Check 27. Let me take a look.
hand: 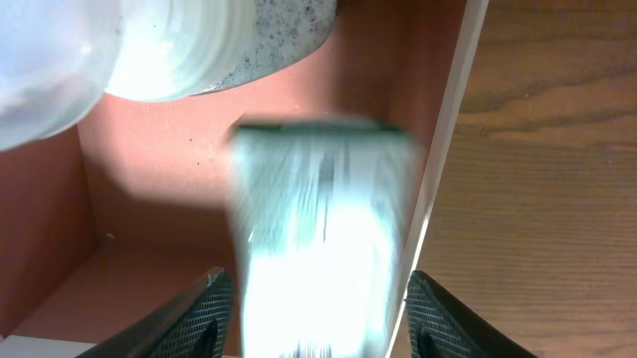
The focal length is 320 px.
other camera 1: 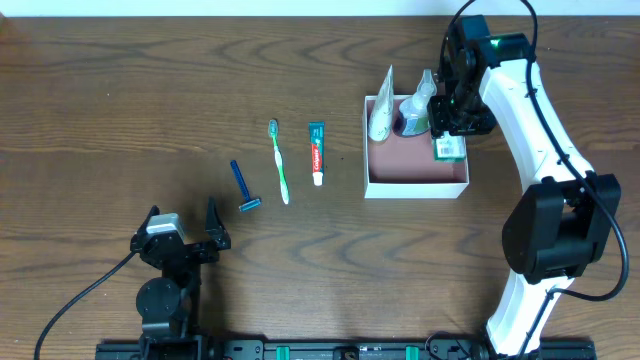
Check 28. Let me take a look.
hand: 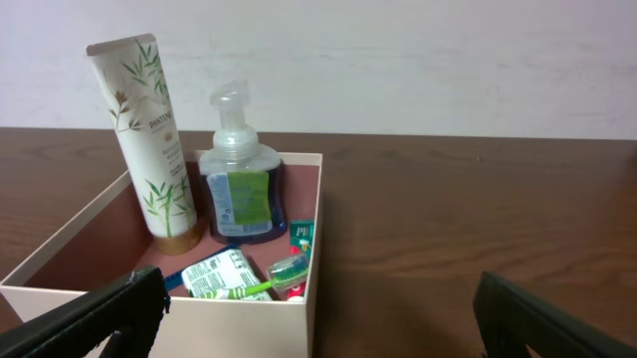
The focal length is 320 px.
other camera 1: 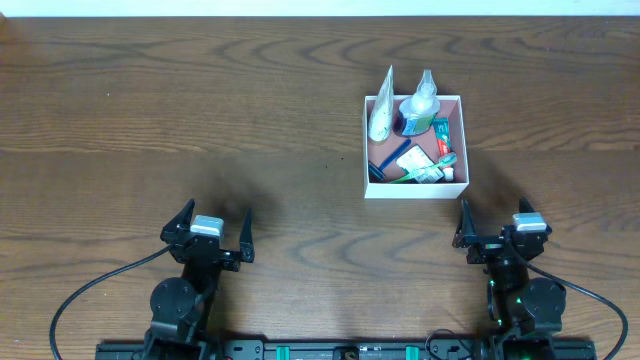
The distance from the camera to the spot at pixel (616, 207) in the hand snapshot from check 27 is 21.7 centimeters.
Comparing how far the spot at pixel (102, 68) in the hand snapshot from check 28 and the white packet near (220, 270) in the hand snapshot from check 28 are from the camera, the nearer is the spot at pixel (102, 68) in the hand snapshot from check 28.
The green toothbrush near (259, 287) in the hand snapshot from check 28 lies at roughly 25.4 centimeters from the camera.
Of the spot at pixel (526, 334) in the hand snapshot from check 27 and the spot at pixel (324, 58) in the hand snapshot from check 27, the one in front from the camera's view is the spot at pixel (324, 58) in the hand snapshot from check 27.
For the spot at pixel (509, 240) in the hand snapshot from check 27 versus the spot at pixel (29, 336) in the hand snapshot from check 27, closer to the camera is the spot at pixel (29, 336) in the hand snapshot from check 27.
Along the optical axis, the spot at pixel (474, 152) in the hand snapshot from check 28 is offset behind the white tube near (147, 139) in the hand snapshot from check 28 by 27.8 centimeters.
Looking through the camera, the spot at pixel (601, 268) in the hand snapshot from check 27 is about 23.9 centimeters away.
